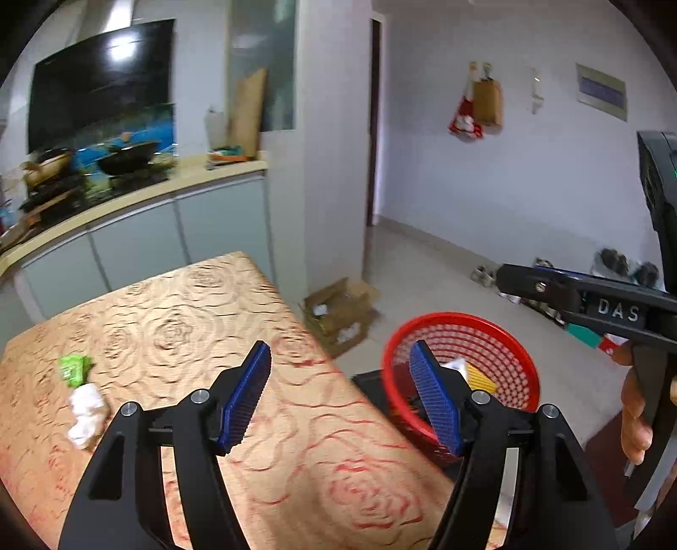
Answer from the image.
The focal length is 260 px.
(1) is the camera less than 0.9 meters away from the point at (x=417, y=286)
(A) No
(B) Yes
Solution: A
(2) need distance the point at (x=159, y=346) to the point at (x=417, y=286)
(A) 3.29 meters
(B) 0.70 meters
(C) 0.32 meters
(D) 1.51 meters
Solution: D
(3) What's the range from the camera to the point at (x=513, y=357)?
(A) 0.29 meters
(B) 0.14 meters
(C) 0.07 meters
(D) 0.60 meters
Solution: A
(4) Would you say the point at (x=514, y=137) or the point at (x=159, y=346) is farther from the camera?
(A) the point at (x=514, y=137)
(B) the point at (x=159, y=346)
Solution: A
